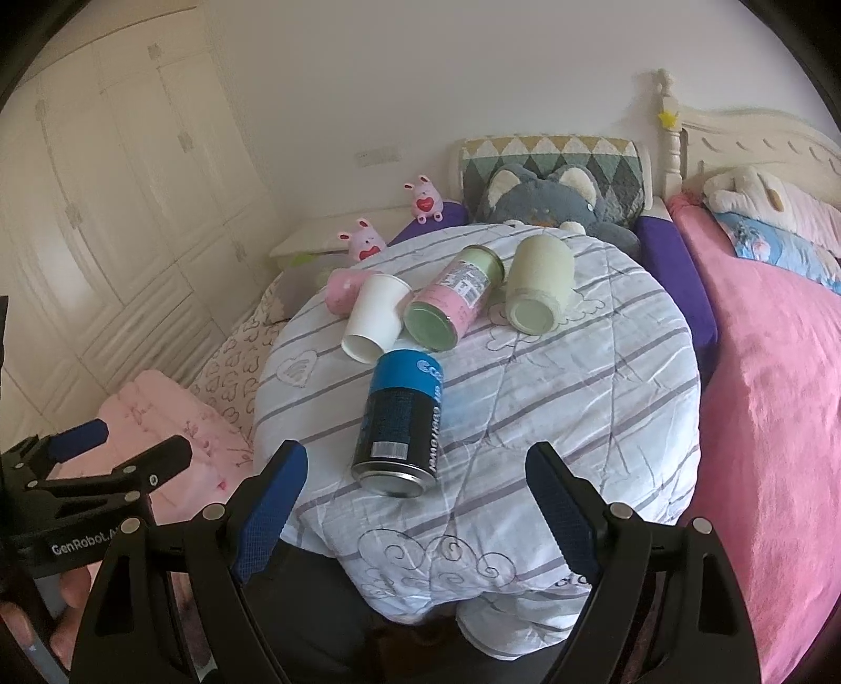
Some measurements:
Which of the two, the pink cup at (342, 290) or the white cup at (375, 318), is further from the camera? The pink cup lies farther out.
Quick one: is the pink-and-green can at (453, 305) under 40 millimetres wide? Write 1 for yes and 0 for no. 0
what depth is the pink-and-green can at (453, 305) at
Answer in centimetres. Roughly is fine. 33 centimetres or so.
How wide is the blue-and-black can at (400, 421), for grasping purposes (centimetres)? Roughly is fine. It measures about 6 centimetres.
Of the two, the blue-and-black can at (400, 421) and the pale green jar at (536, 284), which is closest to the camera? Should be the blue-and-black can.
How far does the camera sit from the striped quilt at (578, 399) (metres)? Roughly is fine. That's 0.27 metres.
